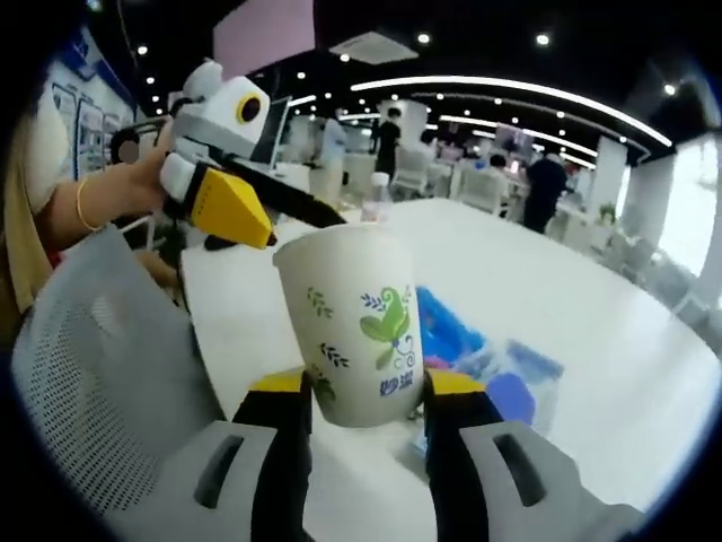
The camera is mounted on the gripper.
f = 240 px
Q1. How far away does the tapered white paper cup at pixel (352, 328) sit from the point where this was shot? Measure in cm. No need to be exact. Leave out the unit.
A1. 9

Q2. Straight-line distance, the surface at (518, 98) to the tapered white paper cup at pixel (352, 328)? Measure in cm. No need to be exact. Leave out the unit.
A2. 575

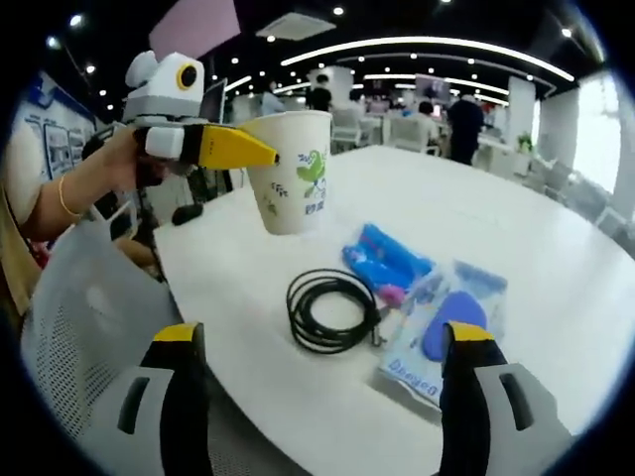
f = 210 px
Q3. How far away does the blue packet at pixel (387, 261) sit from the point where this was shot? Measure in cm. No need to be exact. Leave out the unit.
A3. 29

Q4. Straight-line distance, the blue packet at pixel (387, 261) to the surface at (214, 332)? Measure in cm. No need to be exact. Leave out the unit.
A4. 25

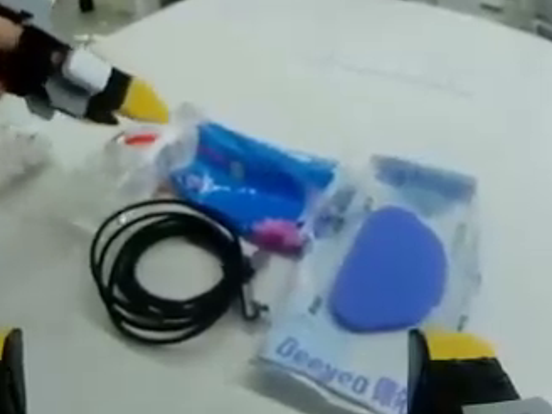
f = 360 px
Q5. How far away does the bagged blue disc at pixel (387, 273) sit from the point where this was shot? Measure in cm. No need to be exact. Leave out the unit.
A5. 23

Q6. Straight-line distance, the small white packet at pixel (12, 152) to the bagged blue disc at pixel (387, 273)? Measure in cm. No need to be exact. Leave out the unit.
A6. 39

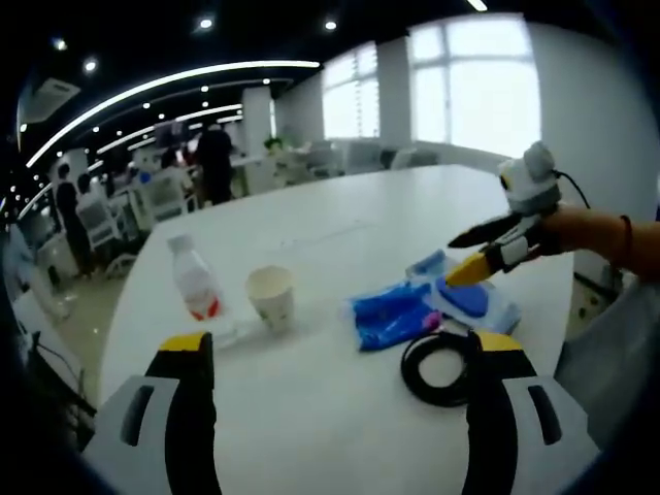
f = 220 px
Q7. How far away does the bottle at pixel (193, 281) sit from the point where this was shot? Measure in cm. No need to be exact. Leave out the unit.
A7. 21

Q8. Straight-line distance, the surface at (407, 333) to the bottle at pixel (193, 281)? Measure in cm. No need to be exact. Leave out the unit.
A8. 28

